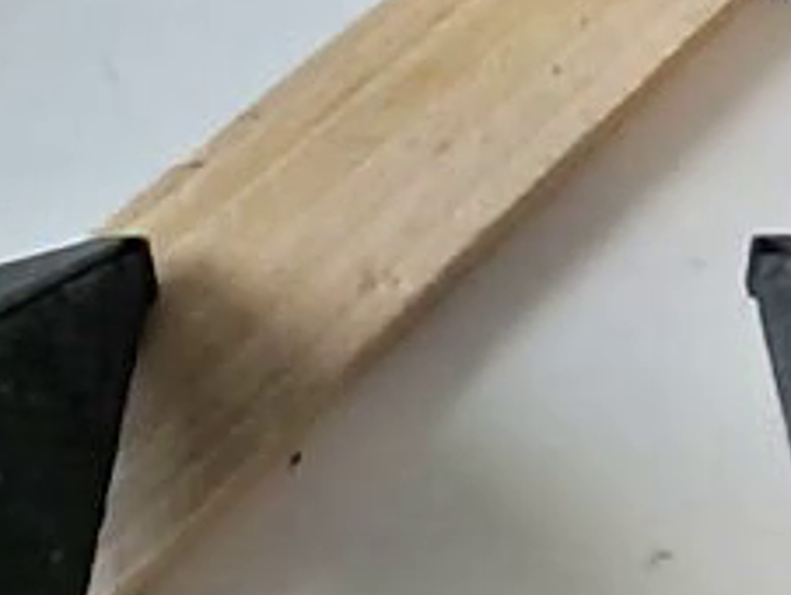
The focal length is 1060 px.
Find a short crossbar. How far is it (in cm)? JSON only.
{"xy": [442, 96], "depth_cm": 11.0}
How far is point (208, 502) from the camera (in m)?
0.095
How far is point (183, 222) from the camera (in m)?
0.103
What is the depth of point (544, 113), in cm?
11.0
